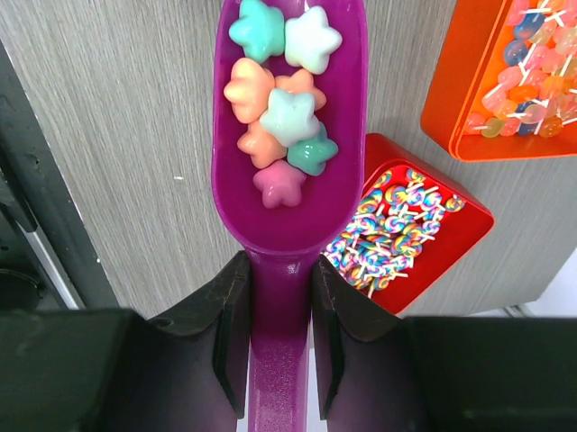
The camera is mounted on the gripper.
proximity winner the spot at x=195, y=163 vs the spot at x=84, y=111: The spot at x=84, y=111
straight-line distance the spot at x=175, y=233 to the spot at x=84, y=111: 145 mm
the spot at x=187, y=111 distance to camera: 294 mm
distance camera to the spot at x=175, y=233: 370 mm
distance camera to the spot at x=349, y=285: 102 mm
